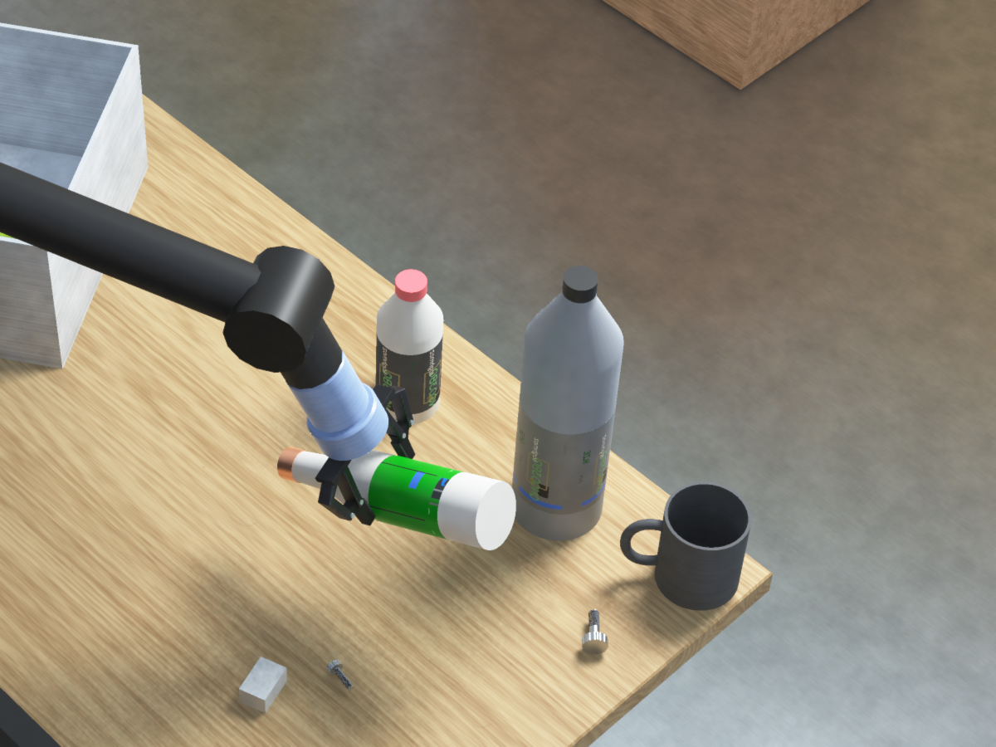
More than 300 cm between the camera and the bolt at (x=594, y=636)? Answer: no
More than 500 cm between the camera and the point at (x=130, y=33)? Answer: no
More than 300 cm between the camera and the bottle at (x=566, y=411)? Answer: no
More than 400 cm between the camera and the block at (x=262, y=685)? Answer: no
More than 500 cm between the camera and the point at (x=134, y=85)? Answer: no
More than 200 cm between the camera and the point at (x=700, y=393)? Answer: yes
Looking at this photo, what's the depth of the point at (x=787, y=513)? Answer: About 319 cm.
